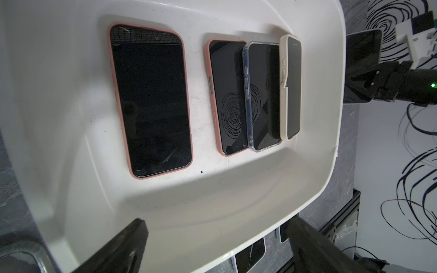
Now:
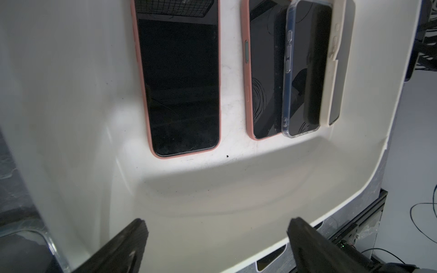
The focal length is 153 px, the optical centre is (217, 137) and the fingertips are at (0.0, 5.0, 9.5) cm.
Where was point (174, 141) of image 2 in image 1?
[151, 163]
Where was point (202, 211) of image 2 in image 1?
[180, 223]
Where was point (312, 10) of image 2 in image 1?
[265, 48]
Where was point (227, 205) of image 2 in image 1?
[203, 215]
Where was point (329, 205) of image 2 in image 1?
[293, 207]
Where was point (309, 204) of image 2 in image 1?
[278, 207]
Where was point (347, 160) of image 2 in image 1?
[309, 167]
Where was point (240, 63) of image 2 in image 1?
[206, 94]
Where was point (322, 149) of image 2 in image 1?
[288, 159]
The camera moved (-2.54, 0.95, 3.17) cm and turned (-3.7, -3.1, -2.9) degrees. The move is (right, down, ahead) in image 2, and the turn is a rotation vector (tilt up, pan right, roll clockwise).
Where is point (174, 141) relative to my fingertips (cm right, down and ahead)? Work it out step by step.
Match in image 1: (151, 163)
Lens distortion: small
Without the rotation = (151, 163) rotated by (3.7, 3.1, 2.9) degrees = (160, 149)
Disparity in x = 160 - 174 = -14 px
Pixels from centre = 160 - 217 = -57 px
Depth = (focal length * move right - pixels from centre * move ahead) / disparity = (153 * (-2.54) - (-57) * 3.17) / (-14) = (-388.62 - (-180.69)) / (-14) = -207.93 / (-14) = 14.9 cm
Right of the camera = (x - centre x) * depth / focal length = (174 - 217) * 14.9 / 153 = -4.2 cm
Down from the camera = (y - centre y) * depth / focal length = (141 - 137) * 14.9 / 153 = 0.4 cm
Offset = (right, down, depth) - fingertips = (-4.2, 0.4, 14.9) - (0.0, 5.0, 9.5) = (-4.2, -4.6, 5.4) cm
Is that point where the fingertips would close? no
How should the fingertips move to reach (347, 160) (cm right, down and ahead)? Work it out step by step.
Match in image 1: (309, 167)
Lens distortion: small
Without the rotation = (309, 167) rotated by (3.7, 3.1, 2.9) degrees = (318, 163)
Disparity in x = 318 - 347 = -29 px
Pixels from centre = 318 - 217 = 101 px
Depth = (focal length * move right - pixels from centre * move ahead) / disparity = (153 * (-2.54) - 101 * 3.17) / (-29) = (-388.62 - 320.17) / (-29) = -708.79 / (-29) = 24.4 cm
Right of the camera ≈ 21.0 cm
Down from the camera ≈ 3.4 cm
Offset = (right, down, depth) - fingertips = (21.0, 3.4, 24.4) - (0.0, 5.0, 9.5) = (21.0, -1.6, 14.9) cm
Is that point where the fingertips would close? no
